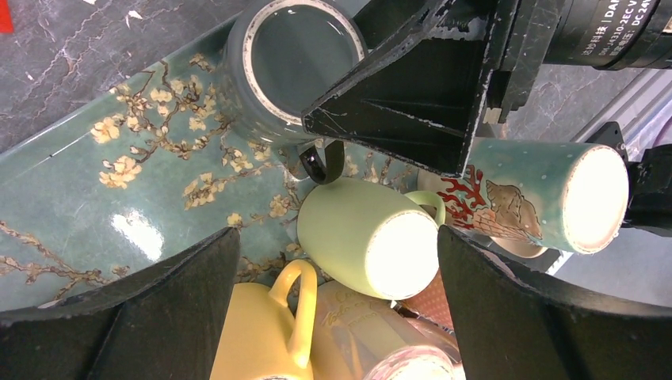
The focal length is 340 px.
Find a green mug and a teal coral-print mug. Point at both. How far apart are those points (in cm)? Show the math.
Green mug: pixel (367, 231), depth ≈ 20.8 cm
Teal coral-print mug: pixel (537, 194), depth ≈ 22.6 cm
Offset in the image plane ≈ 11.7 cm
Depth offset = 22.6 - 20.8 = 1.8 cm
Total distance = √(offset in the image plane² + depth offset²) = √(11.7² + 1.8²) = 11.8 cm
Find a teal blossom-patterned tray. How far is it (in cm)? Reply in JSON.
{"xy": [136, 177], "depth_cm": 23.8}
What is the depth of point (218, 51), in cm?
25.0
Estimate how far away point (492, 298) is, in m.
0.094
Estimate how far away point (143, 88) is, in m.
0.228
